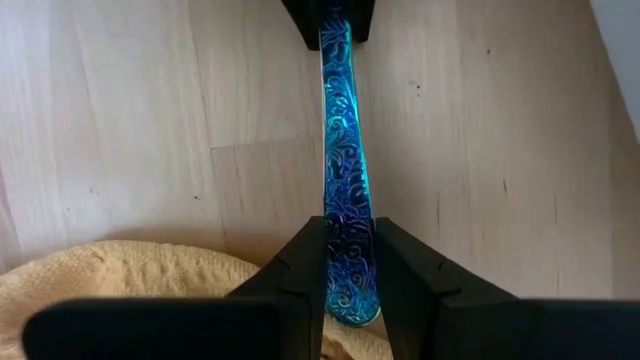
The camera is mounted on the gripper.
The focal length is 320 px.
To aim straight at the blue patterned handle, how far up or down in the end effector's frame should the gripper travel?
down: 0.015 m
